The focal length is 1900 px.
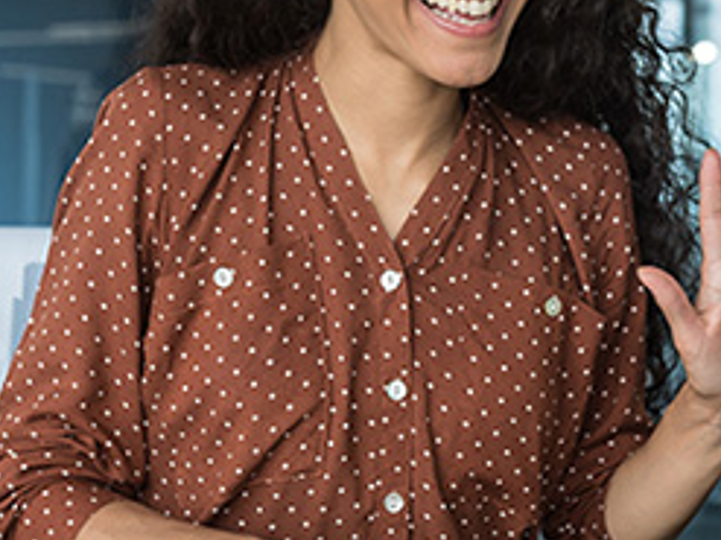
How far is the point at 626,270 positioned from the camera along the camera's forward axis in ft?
5.85

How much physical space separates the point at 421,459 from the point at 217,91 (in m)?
0.38

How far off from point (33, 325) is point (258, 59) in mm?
372

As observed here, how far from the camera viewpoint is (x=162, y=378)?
64.0 inches

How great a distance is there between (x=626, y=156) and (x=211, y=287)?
49 centimetres

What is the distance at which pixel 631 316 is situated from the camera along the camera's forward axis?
1785 mm

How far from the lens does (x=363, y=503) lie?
1.64m

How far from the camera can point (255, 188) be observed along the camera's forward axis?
1688 mm

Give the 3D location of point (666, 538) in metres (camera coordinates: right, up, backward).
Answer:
(0.26, -0.23, -1.64)

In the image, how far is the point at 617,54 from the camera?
1902 mm

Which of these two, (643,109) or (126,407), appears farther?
(643,109)

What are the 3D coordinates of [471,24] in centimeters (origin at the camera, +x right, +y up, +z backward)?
(10, 21, -163)

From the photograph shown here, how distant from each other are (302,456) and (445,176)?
293 millimetres

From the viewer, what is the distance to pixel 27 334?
1.57 m

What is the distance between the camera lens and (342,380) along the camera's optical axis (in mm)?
1629

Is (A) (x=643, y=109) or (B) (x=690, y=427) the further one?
(A) (x=643, y=109)

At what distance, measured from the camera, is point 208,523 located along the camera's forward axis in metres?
1.63

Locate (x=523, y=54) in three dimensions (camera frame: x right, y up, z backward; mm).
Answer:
(159, 210, -1837)

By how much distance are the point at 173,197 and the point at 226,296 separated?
0.32ft

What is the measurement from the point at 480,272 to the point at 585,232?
0.45 ft
